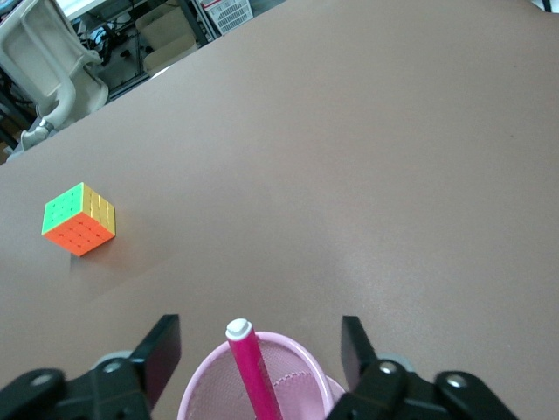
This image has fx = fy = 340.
1. Someone sharing the camera's viewpoint is told to glance toward the colored cube near (79, 219). With 12 o'clock straight ahead, should they glance nearer 9 o'clock or 3 o'clock?
9 o'clock
2. If the hand sits mid-frame, which side of it, right or left, has less room to spare because of the colored cube near (79, 219)?
left
